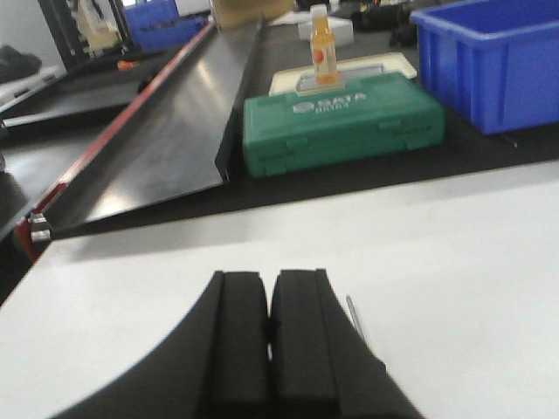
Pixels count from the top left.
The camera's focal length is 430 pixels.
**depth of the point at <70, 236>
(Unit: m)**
0.809 metres

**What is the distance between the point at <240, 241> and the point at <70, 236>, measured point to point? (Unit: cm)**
35.0 centimetres

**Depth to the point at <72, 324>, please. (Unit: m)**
0.590 metres

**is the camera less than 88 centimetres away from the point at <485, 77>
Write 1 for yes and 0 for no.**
1

